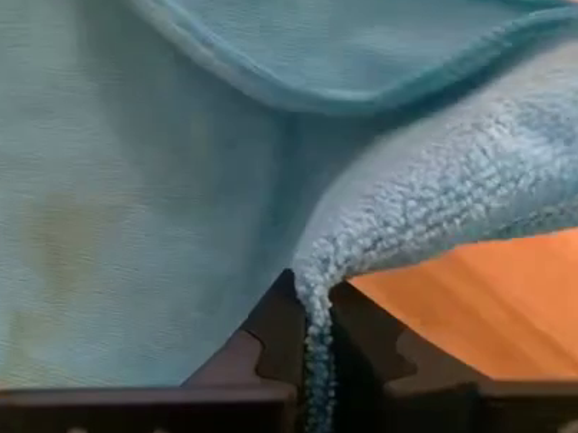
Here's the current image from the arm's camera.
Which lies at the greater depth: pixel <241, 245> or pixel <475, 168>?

pixel <241, 245>

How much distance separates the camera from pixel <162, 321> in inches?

7.7

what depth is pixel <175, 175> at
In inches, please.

7.4

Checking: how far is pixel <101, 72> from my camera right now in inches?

7.1

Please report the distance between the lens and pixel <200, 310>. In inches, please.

7.7

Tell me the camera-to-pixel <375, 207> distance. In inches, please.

4.0

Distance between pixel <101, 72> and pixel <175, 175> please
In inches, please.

2.0

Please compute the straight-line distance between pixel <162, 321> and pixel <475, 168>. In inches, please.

5.6

